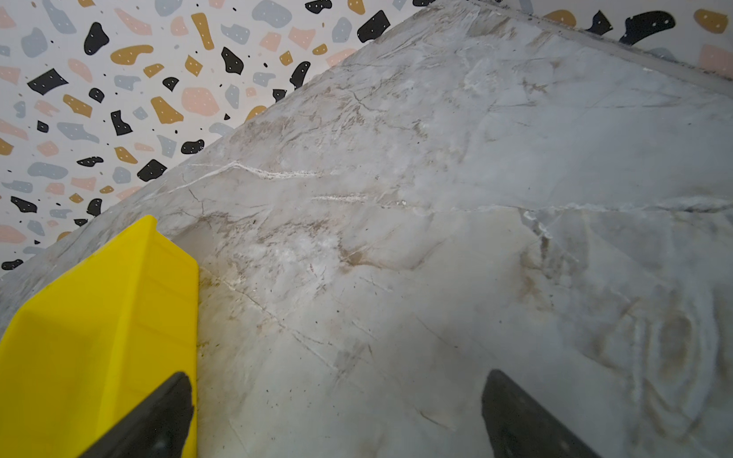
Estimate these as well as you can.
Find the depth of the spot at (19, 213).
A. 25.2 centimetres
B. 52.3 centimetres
B.
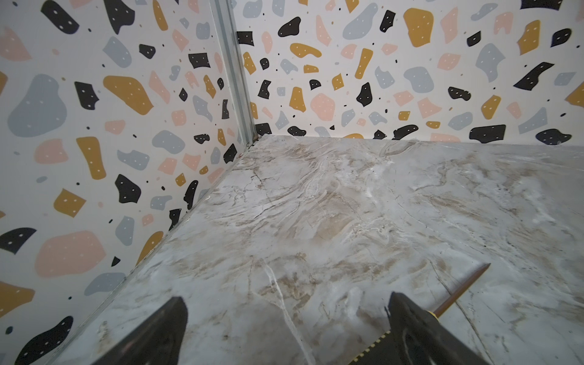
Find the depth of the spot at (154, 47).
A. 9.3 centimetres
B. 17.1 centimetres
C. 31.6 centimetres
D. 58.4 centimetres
C.
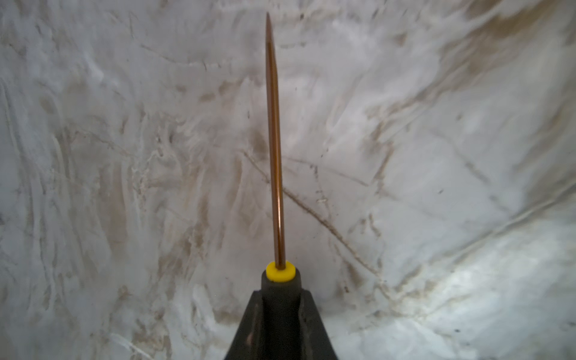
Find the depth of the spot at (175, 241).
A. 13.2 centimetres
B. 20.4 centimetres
A.
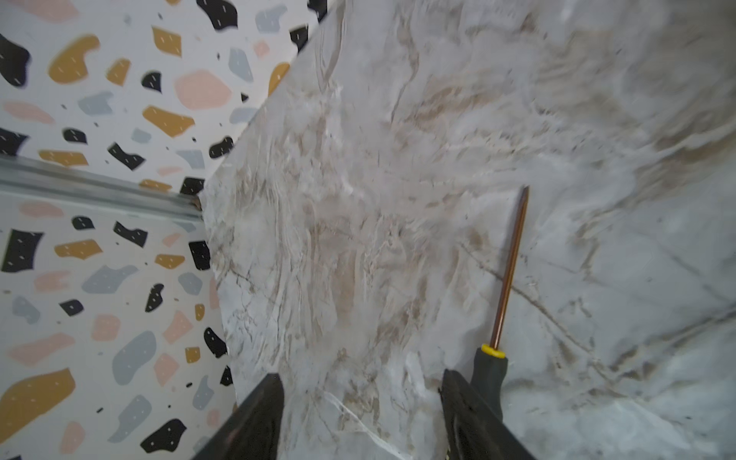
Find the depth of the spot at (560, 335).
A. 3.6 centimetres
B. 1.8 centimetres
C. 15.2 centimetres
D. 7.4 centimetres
C.
